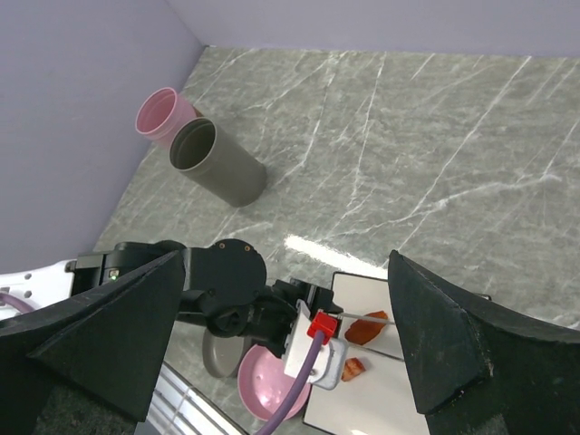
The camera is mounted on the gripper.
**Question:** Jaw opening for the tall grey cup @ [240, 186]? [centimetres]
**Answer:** The true width of the tall grey cup @ [240, 186] is 9.4 centimetres.

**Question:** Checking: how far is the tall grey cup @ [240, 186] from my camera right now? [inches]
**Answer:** The z-distance from the camera to the tall grey cup @ [240, 186] is 25.5 inches.

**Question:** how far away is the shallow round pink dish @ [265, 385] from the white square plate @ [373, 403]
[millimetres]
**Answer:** Measured in 3D, the distance from the white square plate @ [373, 403] to the shallow round pink dish @ [265, 385] is 167 millimetres.

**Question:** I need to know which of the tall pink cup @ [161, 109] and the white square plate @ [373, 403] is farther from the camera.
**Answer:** Of the tall pink cup @ [161, 109] and the white square plate @ [373, 403], the more remote from the camera is the tall pink cup.

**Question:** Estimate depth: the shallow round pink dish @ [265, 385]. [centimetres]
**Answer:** Looking through the camera, the shallow round pink dish @ [265, 385] is about 53.7 centimetres away.

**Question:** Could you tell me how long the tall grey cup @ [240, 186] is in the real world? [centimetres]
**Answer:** End to end, the tall grey cup @ [240, 186] spans about 18.4 centimetres.

